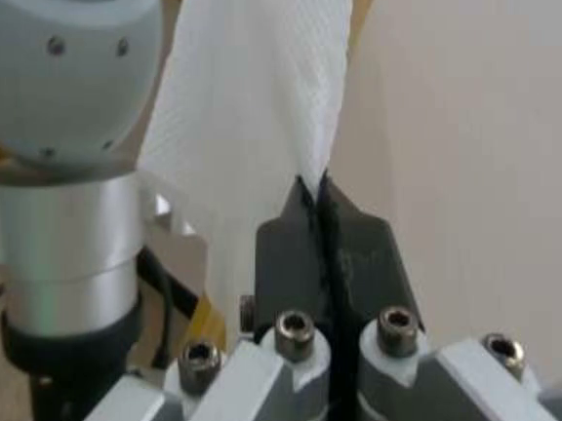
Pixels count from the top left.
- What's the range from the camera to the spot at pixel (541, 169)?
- Close to 1.119 meters.
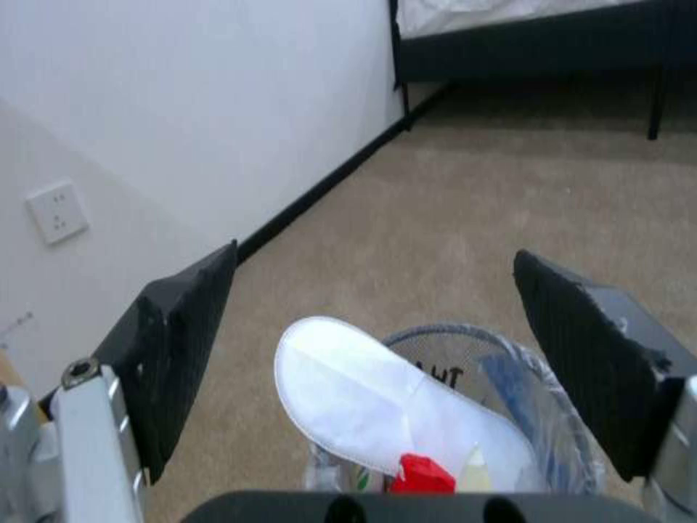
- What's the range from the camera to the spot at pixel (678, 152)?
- Close to 1.055 meters.
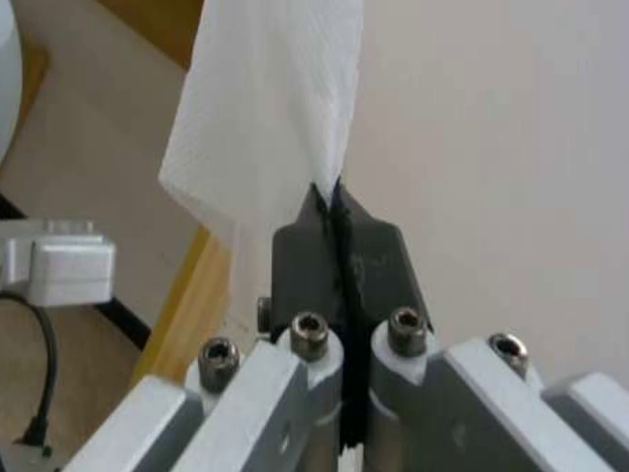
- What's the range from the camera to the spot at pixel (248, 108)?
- Close to 0.152 meters.
